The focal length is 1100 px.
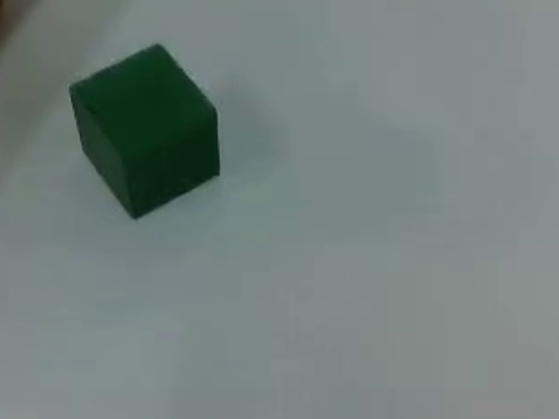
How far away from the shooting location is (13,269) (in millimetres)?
494

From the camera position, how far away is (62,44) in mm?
570

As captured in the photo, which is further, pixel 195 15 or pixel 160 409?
pixel 195 15

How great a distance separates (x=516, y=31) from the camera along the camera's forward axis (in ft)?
1.90

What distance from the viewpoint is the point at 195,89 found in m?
0.49

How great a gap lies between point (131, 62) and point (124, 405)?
0.15m

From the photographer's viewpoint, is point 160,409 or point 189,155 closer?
point 160,409

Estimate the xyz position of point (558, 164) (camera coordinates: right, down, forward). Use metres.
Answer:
(0.131, -0.021, 0.533)

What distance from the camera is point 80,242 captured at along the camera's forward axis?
502 millimetres

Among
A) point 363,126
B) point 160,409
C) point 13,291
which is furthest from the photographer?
point 363,126

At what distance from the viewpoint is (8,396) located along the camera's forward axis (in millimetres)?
459

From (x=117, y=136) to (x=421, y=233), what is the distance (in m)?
0.15

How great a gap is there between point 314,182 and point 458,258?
0.248 ft

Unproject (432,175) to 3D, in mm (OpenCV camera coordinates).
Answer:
(72, -16, 528)

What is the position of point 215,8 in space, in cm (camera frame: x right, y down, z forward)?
(-3.4, -10.7, 58.7)

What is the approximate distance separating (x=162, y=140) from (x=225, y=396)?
4.45 inches

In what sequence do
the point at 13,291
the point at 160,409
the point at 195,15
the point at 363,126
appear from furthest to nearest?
the point at 195,15 > the point at 363,126 > the point at 13,291 > the point at 160,409

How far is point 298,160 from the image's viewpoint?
53.1 centimetres

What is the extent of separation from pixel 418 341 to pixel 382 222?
63 mm

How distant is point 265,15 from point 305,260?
0.15 metres

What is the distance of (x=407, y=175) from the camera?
1.731ft

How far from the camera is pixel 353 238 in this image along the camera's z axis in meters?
0.51

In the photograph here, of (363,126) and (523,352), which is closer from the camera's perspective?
(523,352)
